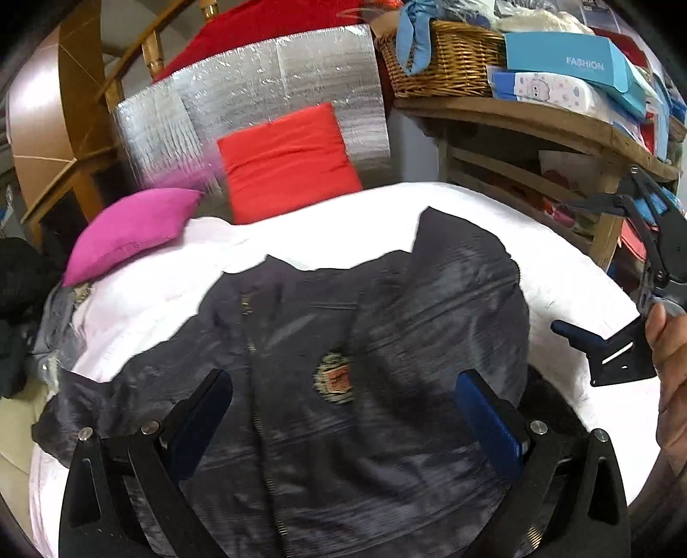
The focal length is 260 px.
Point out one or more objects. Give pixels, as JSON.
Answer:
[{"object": "jacket", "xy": [387, 344]}, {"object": "bed", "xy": [430, 202]}]

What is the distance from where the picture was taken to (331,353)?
0.877 feet

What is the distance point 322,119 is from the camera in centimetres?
71.8

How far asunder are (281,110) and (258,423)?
911mm

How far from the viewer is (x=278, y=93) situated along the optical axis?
678mm

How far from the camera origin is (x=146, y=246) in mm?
457

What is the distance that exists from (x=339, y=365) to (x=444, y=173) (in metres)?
1.003

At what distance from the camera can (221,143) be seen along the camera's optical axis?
2.353 ft

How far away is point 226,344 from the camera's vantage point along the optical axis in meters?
0.302

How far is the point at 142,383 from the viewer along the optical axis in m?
0.271

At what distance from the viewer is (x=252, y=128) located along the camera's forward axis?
711 millimetres

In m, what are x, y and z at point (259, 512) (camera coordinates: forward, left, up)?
(0.147, 0.065, -0.173)

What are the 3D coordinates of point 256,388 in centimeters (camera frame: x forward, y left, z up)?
(24.8, 8.8, -9.7)

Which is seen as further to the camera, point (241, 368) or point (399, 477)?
point (241, 368)

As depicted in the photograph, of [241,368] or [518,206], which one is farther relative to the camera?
[518,206]

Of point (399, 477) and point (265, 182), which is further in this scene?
point (265, 182)

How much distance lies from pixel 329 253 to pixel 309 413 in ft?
0.956

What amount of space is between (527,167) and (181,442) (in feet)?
3.092
